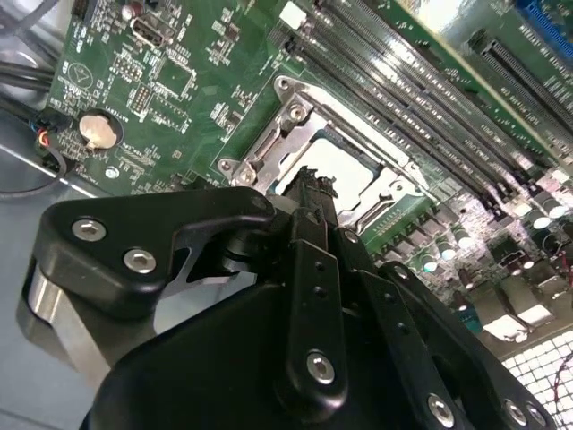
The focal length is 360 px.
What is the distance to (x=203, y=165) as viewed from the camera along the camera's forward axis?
0.201 m

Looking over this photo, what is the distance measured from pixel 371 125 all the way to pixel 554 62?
8.3 cm

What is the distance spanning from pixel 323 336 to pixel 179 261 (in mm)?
44

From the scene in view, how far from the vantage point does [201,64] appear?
0.169 m

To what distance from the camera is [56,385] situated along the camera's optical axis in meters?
0.142

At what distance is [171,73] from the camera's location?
173mm

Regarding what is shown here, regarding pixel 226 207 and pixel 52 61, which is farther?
pixel 52 61

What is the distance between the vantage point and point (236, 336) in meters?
0.069

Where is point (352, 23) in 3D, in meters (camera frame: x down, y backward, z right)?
(-0.081, -0.151, 0.029)

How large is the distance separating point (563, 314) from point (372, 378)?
0.667 feet

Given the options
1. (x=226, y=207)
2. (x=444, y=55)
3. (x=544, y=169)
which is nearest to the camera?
(x=226, y=207)

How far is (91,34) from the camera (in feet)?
0.541

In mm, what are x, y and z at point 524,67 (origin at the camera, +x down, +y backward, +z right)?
(-63, -151, 103)

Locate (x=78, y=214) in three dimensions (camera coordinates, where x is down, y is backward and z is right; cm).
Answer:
(0.0, -7.3, -4.3)

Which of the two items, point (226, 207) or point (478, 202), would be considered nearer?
point (226, 207)

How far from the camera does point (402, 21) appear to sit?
0.134 meters

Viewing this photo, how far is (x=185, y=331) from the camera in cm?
6.6

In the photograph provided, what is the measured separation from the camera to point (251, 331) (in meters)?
0.072

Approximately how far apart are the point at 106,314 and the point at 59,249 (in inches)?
0.60

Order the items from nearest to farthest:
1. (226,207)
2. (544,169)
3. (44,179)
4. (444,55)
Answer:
(226,207) → (444,55) → (544,169) → (44,179)

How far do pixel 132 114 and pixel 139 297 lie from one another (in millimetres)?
148

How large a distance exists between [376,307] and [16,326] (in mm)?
149

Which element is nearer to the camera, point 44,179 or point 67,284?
point 67,284
